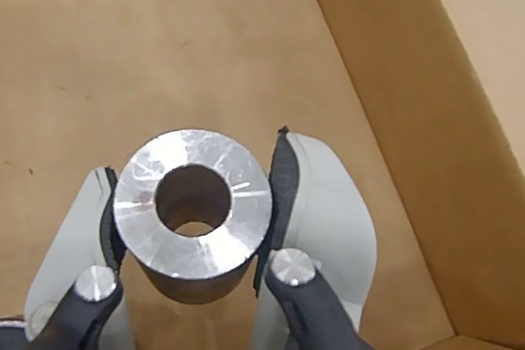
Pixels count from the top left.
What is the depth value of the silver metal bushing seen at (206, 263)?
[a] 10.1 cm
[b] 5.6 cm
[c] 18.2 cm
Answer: [a] 10.1 cm
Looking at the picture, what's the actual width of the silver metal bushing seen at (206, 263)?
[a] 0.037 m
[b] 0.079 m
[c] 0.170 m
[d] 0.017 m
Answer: [a] 0.037 m
